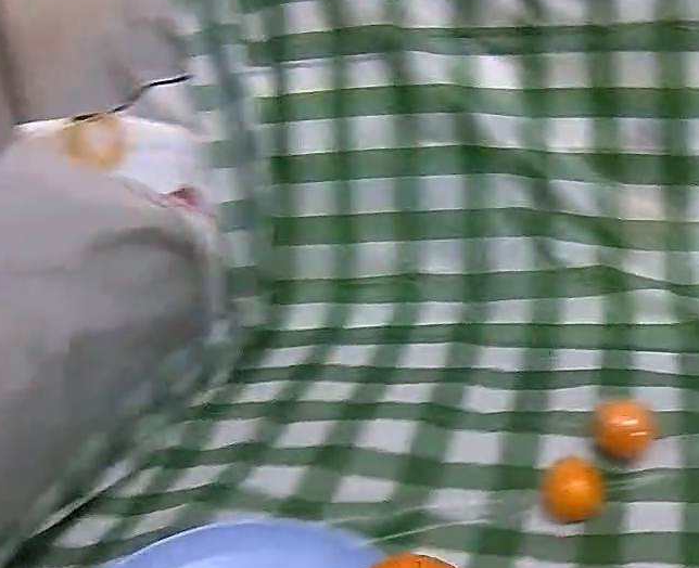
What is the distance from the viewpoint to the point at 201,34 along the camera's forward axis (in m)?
0.73

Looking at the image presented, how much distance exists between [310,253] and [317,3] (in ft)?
0.77

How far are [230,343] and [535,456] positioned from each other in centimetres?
28.5

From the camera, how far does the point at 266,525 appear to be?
44.7cm

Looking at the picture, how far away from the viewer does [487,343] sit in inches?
25.47

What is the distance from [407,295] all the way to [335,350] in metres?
0.09

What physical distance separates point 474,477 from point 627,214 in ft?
0.95

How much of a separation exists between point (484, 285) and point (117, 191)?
0.32 m

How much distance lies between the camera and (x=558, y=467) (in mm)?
464

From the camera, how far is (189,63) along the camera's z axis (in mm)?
726

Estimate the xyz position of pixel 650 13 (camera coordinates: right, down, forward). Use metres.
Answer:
(0.244, -0.237, 0.627)

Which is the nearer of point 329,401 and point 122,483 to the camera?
point 122,483

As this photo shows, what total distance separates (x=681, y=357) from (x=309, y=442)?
0.29 metres

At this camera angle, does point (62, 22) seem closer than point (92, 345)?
No

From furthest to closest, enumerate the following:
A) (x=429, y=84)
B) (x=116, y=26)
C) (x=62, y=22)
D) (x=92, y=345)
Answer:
(x=62, y=22) → (x=116, y=26) → (x=429, y=84) → (x=92, y=345)

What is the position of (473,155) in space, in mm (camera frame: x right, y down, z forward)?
(106, -114, 701)

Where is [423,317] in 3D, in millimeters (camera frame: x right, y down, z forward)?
(63, 28, 692)

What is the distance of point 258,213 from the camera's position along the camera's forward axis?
0.70m

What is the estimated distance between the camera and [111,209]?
63.5 cm

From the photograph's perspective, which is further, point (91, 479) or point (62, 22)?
point (62, 22)

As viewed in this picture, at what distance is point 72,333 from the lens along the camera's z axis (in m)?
0.55

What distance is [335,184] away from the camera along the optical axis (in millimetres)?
740

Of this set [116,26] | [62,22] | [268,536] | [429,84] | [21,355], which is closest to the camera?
[268,536]
